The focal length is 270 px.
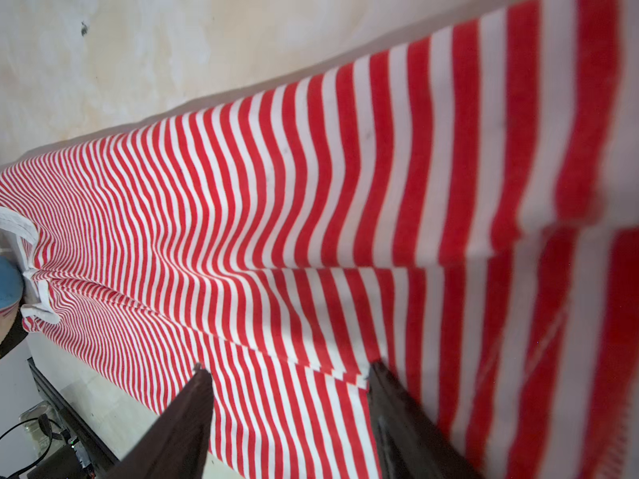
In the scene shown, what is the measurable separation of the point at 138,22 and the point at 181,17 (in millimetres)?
34

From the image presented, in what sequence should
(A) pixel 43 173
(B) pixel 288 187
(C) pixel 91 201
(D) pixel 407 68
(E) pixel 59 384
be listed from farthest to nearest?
1. (E) pixel 59 384
2. (A) pixel 43 173
3. (C) pixel 91 201
4. (B) pixel 288 187
5. (D) pixel 407 68

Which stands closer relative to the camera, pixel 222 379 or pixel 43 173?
pixel 222 379

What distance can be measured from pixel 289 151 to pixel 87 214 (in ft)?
0.621

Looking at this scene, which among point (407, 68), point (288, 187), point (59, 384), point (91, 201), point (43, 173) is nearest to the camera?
point (407, 68)

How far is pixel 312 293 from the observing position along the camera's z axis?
105 millimetres

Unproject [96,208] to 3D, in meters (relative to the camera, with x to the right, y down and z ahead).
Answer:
(-0.161, -0.021, 0.177)

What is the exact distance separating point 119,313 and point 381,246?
212 mm

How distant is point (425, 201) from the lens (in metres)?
0.078

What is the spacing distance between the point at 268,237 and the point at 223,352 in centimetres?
7.5

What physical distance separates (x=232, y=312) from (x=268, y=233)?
47 mm

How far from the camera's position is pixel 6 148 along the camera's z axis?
10.50 inches

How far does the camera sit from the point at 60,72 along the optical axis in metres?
0.167

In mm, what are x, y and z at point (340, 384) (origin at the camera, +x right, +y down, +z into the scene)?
(7, 53, 109)

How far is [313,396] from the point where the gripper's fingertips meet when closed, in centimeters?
2.6

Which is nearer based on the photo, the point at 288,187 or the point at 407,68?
the point at 407,68

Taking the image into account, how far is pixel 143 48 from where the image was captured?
0.399ft

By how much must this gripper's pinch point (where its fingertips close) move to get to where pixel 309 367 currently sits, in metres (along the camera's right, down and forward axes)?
(0.005, 0.002, 0.018)

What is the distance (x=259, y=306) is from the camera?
4.69 inches

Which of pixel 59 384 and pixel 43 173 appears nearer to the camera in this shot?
pixel 43 173

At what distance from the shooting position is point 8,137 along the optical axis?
254mm

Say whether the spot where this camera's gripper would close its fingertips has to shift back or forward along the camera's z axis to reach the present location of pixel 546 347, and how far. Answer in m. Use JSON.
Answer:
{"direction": "back", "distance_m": 0.020}

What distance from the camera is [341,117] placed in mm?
83

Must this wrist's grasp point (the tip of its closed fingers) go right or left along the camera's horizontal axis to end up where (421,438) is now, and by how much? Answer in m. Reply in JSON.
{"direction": "right", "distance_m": 0.034}

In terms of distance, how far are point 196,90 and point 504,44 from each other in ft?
0.359

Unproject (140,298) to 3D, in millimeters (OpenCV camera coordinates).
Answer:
(-121, 37, 171)

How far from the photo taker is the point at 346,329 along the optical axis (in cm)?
10.1
